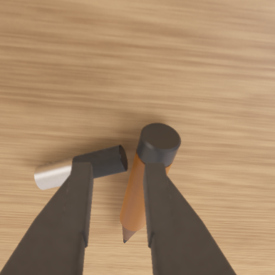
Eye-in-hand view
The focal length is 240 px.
Q: Is the arm lined up on the marker, give or take 2.6 cm?
A: yes
Q: Give me the fingertip distance to the battery. Reply in plain English.
A: 2.3 cm, roughly.
Q: Can you tell how far the marker is from the camera? Reply in plain English.
A: The marker sits about 10.7 cm away.
